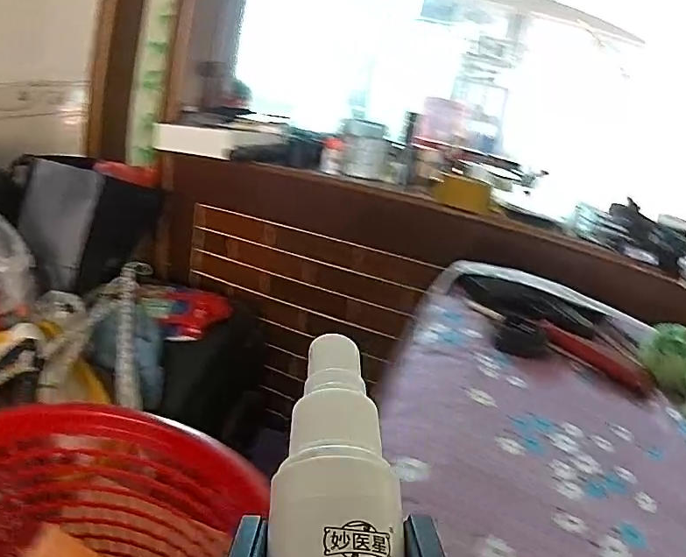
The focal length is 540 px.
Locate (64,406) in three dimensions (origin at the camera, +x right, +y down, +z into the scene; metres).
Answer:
(-0.152, 0.064, 0.259)

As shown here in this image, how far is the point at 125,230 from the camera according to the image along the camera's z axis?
110.2 centimetres

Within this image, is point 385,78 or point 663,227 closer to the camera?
point 663,227

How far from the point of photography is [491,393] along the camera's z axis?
1.497 ft

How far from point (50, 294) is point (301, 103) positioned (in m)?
0.709

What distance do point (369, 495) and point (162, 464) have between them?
0.199 metres

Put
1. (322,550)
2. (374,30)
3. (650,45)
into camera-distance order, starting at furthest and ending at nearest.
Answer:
(374,30) > (650,45) > (322,550)

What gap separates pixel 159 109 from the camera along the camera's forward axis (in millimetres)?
1173

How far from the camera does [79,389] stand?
702 millimetres

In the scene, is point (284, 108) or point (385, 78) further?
point (284, 108)

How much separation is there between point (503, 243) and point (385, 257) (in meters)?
0.218

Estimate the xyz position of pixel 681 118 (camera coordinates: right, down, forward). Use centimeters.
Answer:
(69.7, -37.4, 94.1)

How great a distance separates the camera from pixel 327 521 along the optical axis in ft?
0.317

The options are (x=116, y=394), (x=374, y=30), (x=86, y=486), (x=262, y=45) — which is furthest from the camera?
(x=262, y=45)

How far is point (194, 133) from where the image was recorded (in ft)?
3.536

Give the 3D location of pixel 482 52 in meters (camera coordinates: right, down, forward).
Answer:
(0.288, -0.490, 1.051)

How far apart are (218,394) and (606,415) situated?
71.1 cm

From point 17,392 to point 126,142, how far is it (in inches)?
37.81

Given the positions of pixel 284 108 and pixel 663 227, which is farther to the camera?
pixel 284 108

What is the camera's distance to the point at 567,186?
3.051ft

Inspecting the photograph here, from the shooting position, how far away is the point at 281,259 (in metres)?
1.097

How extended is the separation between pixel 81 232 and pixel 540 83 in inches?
37.91

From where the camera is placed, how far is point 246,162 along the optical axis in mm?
1086
